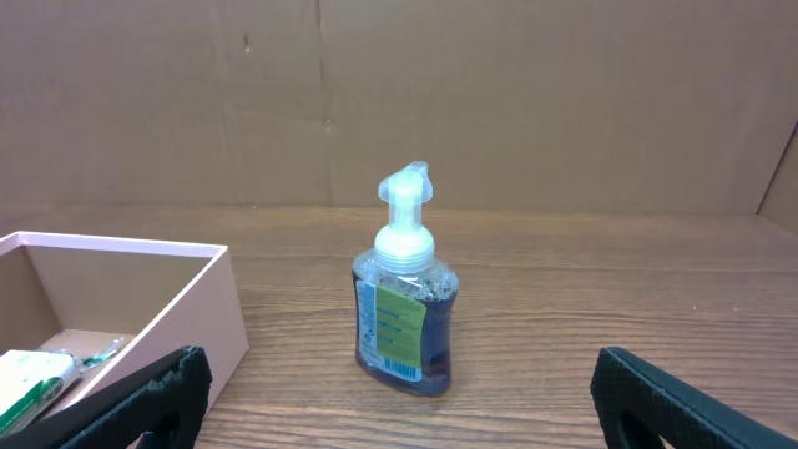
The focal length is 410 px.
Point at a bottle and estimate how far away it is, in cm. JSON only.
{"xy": [405, 282], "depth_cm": 27.6}
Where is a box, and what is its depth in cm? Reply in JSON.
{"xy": [95, 288], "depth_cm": 34.5}
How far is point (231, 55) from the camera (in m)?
0.544
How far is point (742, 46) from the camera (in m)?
0.521
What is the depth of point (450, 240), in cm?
54.2
